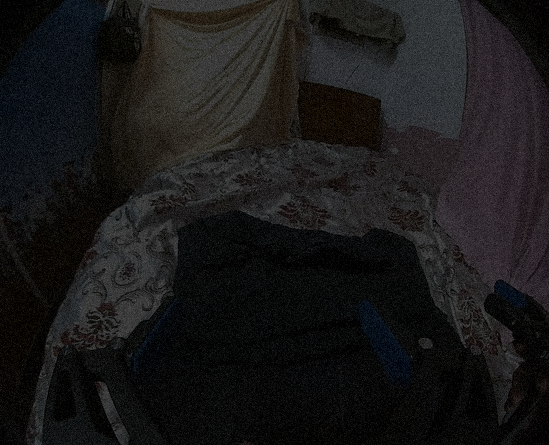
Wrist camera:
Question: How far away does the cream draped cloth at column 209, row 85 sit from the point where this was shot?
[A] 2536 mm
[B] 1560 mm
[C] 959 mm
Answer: C

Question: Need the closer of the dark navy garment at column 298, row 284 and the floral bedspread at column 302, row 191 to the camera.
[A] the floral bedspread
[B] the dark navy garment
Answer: B

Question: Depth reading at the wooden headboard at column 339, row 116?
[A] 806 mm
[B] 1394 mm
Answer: B

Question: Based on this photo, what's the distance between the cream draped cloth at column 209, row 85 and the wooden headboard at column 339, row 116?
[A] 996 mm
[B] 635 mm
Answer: A

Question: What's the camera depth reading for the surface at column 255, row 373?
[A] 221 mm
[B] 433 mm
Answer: A

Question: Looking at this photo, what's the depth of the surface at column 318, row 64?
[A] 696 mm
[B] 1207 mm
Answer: B

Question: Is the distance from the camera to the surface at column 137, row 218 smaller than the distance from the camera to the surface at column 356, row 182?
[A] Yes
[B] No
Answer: A

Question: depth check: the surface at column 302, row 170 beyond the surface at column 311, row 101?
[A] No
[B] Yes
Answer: A

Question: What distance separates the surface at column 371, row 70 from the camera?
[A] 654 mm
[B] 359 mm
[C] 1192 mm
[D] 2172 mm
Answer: C

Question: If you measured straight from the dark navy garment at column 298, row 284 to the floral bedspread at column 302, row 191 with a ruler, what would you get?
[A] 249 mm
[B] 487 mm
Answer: B

